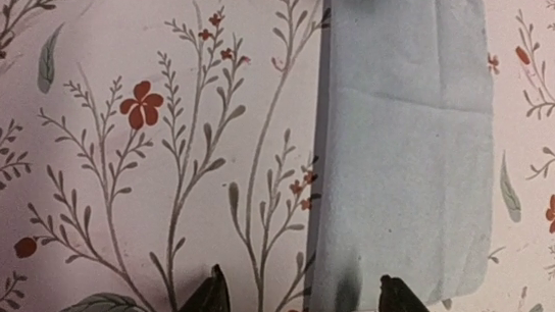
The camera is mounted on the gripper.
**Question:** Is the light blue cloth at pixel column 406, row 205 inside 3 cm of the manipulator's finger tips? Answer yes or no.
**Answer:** No.

